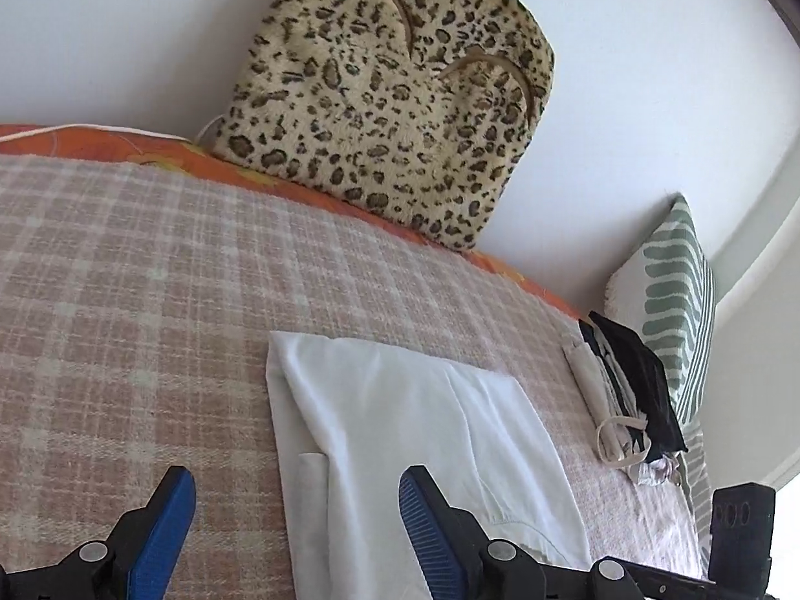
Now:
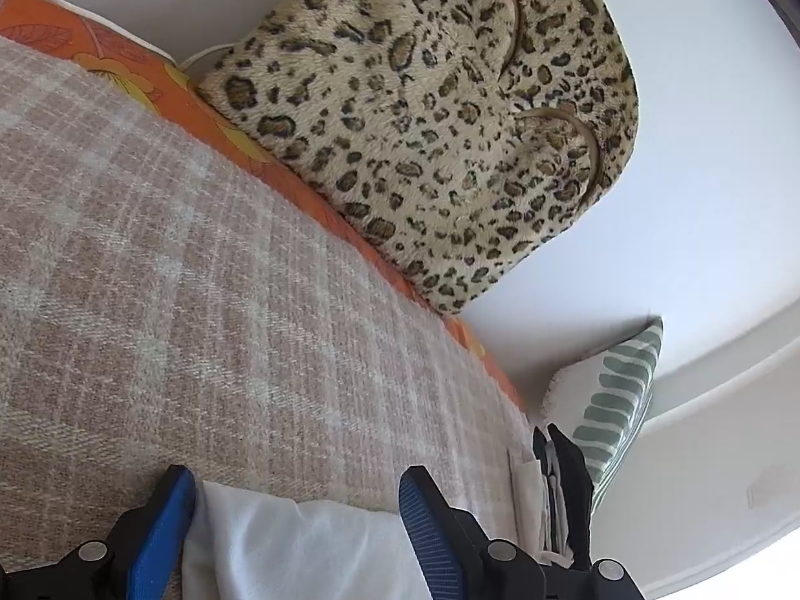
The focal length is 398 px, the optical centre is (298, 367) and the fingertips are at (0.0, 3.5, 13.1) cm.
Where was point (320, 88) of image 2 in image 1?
[290, 122]
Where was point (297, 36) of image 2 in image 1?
[259, 95]
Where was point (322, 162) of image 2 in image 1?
[314, 170]
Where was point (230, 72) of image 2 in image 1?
[228, 135]
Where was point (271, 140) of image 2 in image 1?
[274, 168]
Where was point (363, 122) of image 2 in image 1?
[329, 132]
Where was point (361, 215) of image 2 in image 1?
[358, 196]
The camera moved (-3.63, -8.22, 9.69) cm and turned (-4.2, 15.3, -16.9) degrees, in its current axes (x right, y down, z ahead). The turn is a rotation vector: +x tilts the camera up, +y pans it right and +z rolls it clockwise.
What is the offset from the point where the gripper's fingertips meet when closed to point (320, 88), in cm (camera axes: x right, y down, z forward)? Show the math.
Match in image 1: (290, 122)
Lens distortion: too large to triangulate
Estimated depth ≈ 23.1 cm
Right of the camera ≈ 1.6 cm
Down from the camera ≈ -19.7 cm
Offset = (right, down, depth) − fingertips = (1.6, -19.7, 23.1) − (0.0, 3.5, 13.1) = (1.6, -23.2, 10.0) cm
Would closing now pinch that exact spot? no
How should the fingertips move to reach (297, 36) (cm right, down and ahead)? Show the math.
Match in image 1: (259, 95)
Lens distortion: too large to triangulate
Estimated depth ≈ 20.1 cm
Right of the camera ≈ -0.1 cm
Down from the camera ≈ -22.5 cm
Offset = (right, down, depth) − fingertips = (-0.1, -22.5, 20.1) − (0.0, 3.5, 13.1) = (-0.1, -26.0, 7.0) cm
Would closing now pinch that exact spot? no
